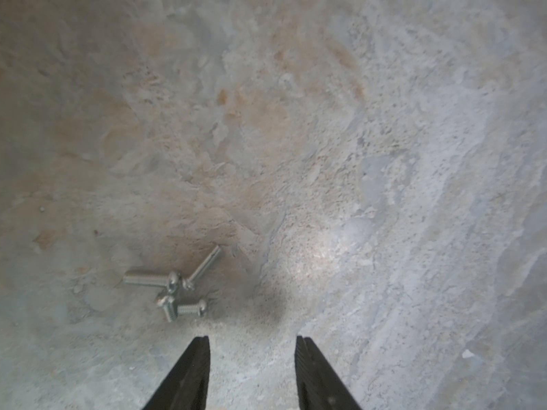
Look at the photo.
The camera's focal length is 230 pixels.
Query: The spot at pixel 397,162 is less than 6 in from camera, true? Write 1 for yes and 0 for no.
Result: 1
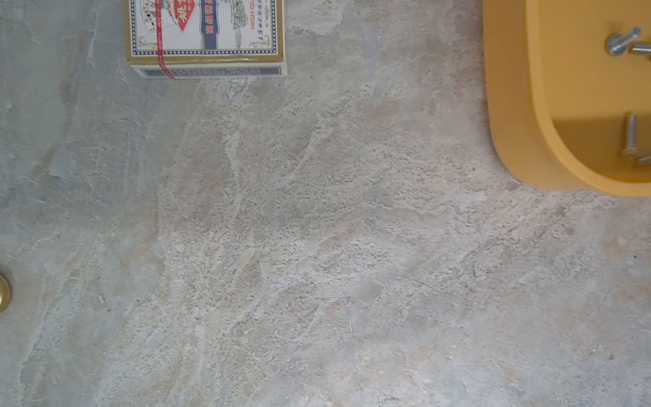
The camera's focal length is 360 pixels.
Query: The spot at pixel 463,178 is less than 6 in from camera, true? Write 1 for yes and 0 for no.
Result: 0
